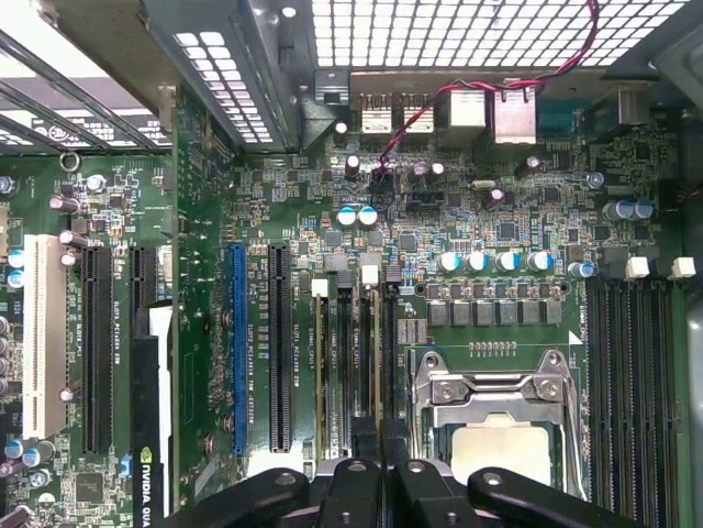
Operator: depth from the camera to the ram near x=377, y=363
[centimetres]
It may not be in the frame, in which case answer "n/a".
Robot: I'd estimate 19.1 cm.
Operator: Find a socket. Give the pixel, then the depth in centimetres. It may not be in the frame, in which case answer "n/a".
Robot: x=500, y=446, 18.9 cm
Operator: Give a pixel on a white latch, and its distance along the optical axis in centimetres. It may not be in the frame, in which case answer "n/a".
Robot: x=370, y=273, 17.9 cm
